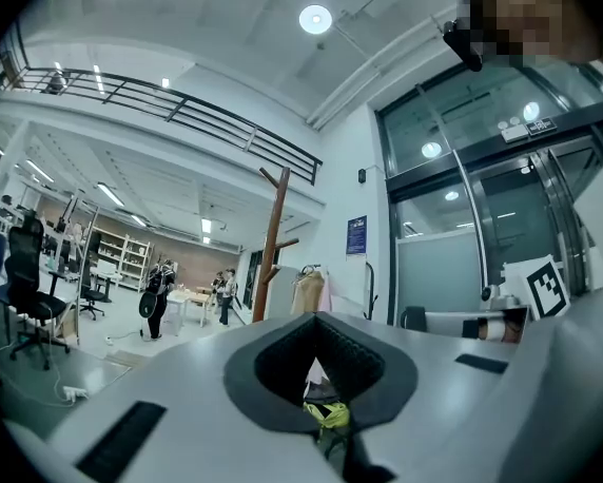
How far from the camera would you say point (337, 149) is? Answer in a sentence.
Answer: Measured from the camera, point (337, 149) is 2.65 m away.
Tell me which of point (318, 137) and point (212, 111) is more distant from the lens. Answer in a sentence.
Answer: Of point (318, 137) and point (212, 111), the more remote from the camera is point (318, 137).
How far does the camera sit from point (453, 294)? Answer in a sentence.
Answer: Point (453, 294) sits 1.11 m from the camera.
